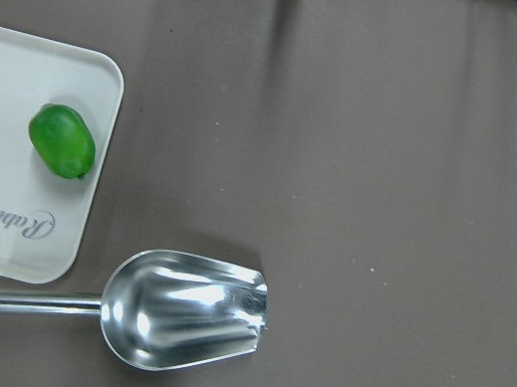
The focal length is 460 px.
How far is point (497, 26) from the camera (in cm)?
47.8
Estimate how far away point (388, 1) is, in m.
0.476
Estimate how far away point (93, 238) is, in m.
0.427
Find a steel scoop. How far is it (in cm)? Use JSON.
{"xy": [175, 309], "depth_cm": 40.1}
